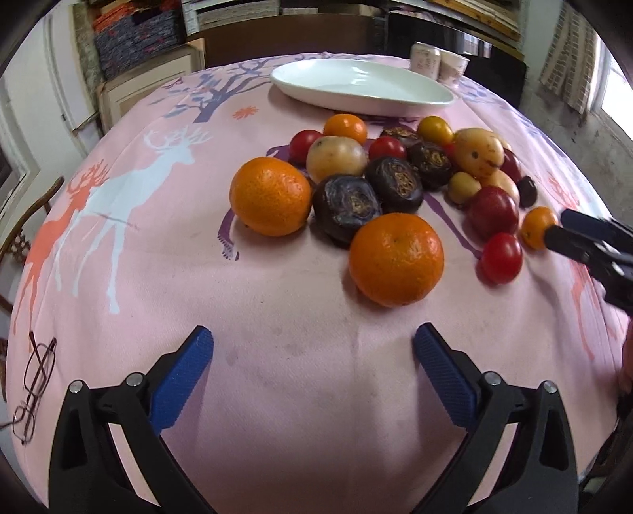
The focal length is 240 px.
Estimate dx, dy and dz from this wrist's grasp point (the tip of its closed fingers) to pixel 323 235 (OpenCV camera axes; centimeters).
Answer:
(0.7, -5.0, 1.5)

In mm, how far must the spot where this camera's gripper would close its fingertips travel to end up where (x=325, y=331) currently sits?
18

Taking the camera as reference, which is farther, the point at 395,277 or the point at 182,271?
the point at 182,271

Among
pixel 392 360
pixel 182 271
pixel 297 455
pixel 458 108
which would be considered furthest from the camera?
pixel 458 108

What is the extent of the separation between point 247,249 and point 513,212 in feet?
0.576

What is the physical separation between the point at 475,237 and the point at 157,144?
0.328m

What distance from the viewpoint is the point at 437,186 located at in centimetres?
16.3

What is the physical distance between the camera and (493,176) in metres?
0.145

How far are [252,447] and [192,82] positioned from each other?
2.029 feet

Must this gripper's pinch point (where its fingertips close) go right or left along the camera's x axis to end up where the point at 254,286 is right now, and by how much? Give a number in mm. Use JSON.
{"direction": "left", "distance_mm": 31}

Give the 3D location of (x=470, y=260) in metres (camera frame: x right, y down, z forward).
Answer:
(0.103, 0.000, 0.134)

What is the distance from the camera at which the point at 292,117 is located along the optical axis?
234mm

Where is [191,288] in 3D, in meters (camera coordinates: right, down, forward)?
(-0.068, 0.016, 0.124)

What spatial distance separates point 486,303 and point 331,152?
5.27 inches

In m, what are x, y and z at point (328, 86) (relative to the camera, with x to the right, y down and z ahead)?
(0.024, -0.253, 0.288)

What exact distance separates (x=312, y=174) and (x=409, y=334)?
114 mm

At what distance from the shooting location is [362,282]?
10.6cm

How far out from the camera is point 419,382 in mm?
97

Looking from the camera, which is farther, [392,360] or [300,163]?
[300,163]

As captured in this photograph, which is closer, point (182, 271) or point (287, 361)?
point (287, 361)

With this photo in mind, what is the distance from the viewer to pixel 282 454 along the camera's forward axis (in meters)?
0.080

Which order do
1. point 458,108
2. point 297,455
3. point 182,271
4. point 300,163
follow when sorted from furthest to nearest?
point 458,108 → point 300,163 → point 182,271 → point 297,455

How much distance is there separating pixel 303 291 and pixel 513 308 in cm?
13.3

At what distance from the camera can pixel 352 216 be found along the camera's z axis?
5.03 inches

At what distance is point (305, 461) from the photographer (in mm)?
78

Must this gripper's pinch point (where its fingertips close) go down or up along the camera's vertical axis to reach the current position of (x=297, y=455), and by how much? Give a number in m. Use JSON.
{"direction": "down", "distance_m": 0.049}

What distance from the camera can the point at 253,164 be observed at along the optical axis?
118mm
